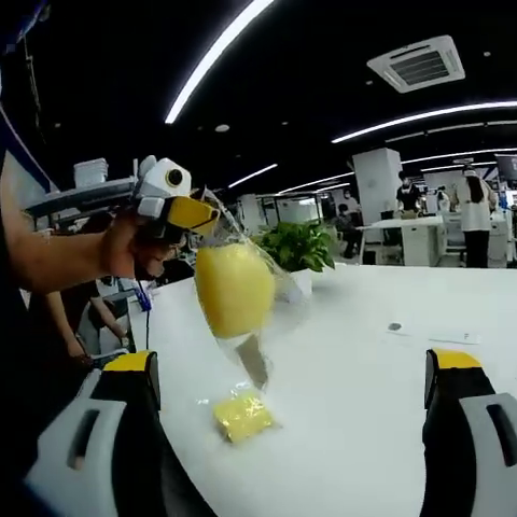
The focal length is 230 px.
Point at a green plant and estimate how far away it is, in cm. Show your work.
Position in the image: (298, 247)
Opposite edges: (295, 223), (295, 270)
Apparent span = 270 - 223 = 47 px
Physical span: about 17.8 cm
Depth = focal length * physical span / apparent span = 230 * 17.8 / 47 = 87.1 cm
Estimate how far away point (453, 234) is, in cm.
255.0
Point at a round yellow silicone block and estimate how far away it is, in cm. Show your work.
Position in the image: (234, 280)
Opposite edges: (227, 244), (245, 333)
Apparent span = sqrt((245 - 227)^2 + (333 - 244)^2) = 91 px
Physical span: about 6.4 cm
Depth = focal length * physical span / apparent span = 230 * 6.4 / 91 = 16.2 cm
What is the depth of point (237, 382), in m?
0.452
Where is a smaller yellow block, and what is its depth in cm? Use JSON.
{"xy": [243, 417], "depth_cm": 30.1}
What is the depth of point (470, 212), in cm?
188.6
